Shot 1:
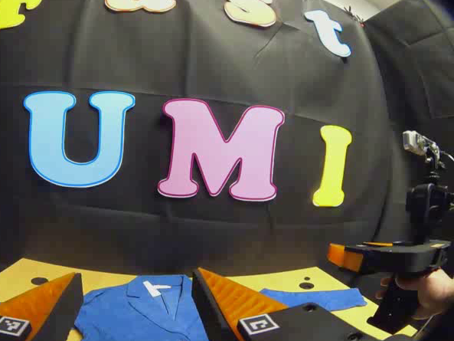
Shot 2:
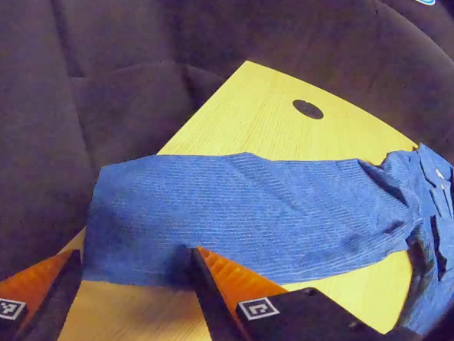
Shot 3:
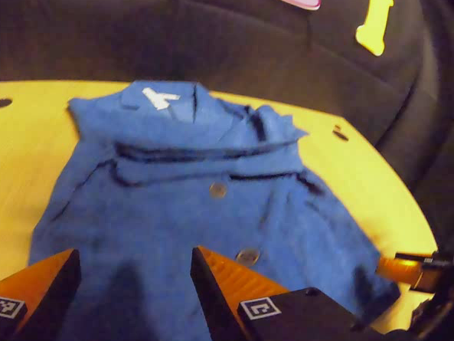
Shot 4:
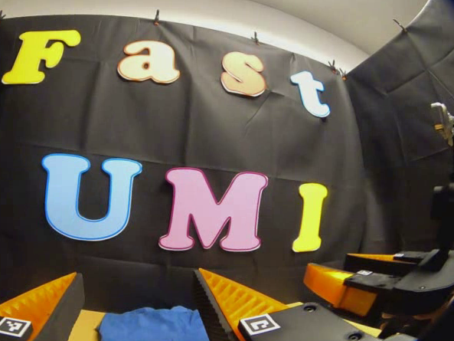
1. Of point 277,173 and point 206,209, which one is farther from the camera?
Between point 206,209 and point 277,173, the more distant from the lens is point 277,173.
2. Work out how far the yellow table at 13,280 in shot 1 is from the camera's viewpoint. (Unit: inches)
The distance from the camera to the yellow table at 13,280 in shot 1 comes out to 15.4 in.
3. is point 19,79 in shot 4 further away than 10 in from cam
Yep
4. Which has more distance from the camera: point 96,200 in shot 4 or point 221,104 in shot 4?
Of point 221,104 in shot 4 and point 96,200 in shot 4, the one sitting further away is point 221,104 in shot 4.
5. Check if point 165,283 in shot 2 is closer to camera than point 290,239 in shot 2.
Yep
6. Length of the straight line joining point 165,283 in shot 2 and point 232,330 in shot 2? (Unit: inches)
Point 165,283 in shot 2 and point 232,330 in shot 2 sit about 3.3 in from each other.
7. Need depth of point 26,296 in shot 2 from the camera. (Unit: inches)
Point 26,296 in shot 2 lies at roughly 2.4 in from the camera.
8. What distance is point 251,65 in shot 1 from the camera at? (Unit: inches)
Looking through the camera, point 251,65 in shot 1 is about 25.2 in away.
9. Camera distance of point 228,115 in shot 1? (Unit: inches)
Seen from the camera, point 228,115 in shot 1 lies at a depth of 24.9 in.
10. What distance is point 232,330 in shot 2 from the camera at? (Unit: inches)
The camera is separated from point 232,330 in shot 2 by 2.9 in.
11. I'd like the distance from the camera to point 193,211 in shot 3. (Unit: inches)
From the lens, point 193,211 in shot 3 is about 9.1 in away.
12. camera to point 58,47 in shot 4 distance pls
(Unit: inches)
Seen from the camera, point 58,47 in shot 4 lies at a depth of 23.7 in.
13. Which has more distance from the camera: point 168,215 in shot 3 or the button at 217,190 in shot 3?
For the button at 217,190 in shot 3 versus point 168,215 in shot 3, the deeper object is the button at 217,190 in shot 3.
